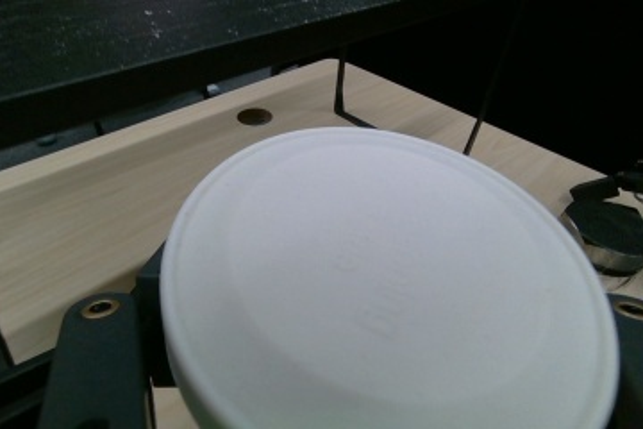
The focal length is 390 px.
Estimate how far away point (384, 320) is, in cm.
6.5
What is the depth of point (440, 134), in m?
0.532
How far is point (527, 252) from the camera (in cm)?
7.6
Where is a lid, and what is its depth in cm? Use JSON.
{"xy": [384, 301], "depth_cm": 6.8}
